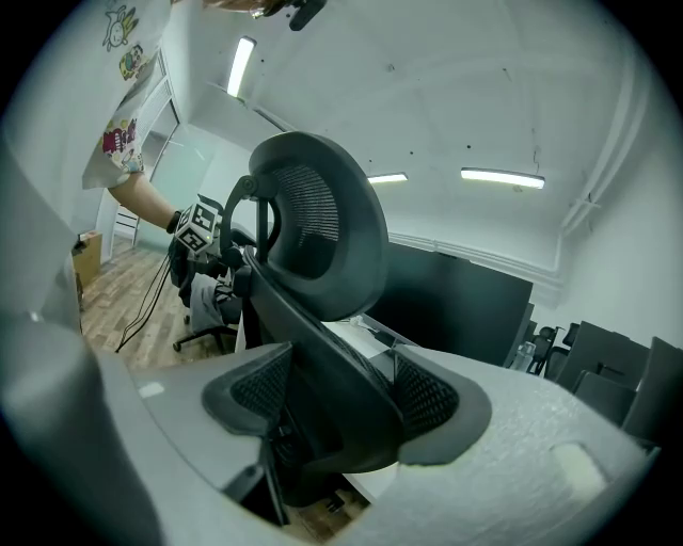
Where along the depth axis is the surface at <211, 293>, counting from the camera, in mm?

761 millimeters

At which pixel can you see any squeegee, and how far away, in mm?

This photo doesn't show any squeegee.

